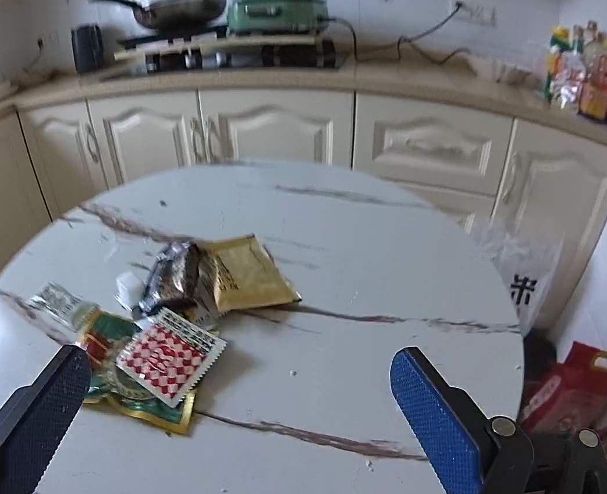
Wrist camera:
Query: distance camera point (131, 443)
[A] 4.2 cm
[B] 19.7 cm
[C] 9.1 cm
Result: B
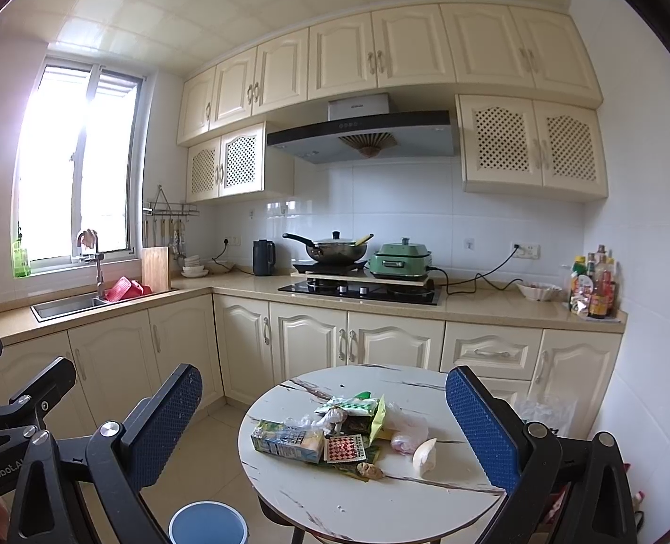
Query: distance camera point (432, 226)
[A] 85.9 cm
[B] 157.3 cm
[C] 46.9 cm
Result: B
